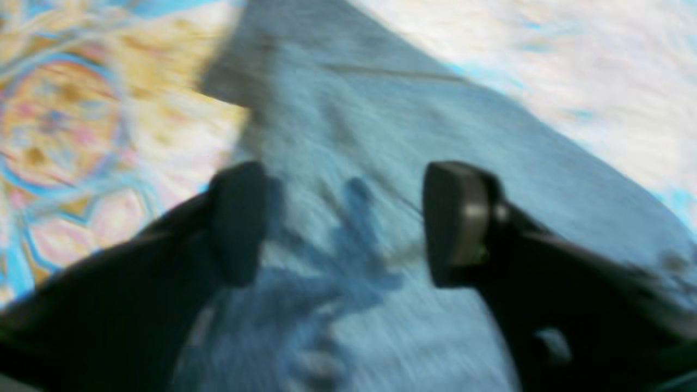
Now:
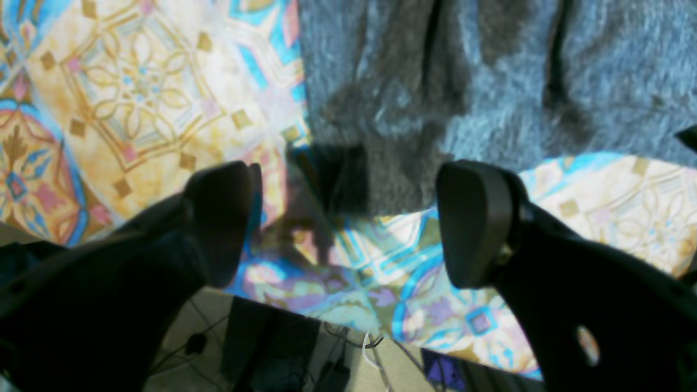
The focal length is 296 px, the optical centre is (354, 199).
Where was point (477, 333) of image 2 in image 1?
out of view
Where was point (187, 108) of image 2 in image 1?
out of view
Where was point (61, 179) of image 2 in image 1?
out of view
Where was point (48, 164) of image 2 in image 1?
out of view
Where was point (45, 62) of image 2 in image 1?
out of view
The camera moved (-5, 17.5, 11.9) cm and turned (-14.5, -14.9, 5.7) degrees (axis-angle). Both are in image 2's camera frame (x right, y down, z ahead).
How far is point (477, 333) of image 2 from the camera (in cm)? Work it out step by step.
Same point in image 1: out of view, so can't triangulate
Depth ≈ 14.3 cm
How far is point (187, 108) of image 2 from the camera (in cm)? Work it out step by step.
Same point in image 1: out of view, so can't triangulate
Depth ≈ 13.2 cm
